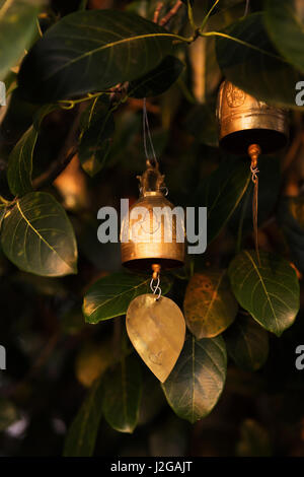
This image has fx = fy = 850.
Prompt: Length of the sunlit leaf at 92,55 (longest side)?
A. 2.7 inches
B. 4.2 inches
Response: B

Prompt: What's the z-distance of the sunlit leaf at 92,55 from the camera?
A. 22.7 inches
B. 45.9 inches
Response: A

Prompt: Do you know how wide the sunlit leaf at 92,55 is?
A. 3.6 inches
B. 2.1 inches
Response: B

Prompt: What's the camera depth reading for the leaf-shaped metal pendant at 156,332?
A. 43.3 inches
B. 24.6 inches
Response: B

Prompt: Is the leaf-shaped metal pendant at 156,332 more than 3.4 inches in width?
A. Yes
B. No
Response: B

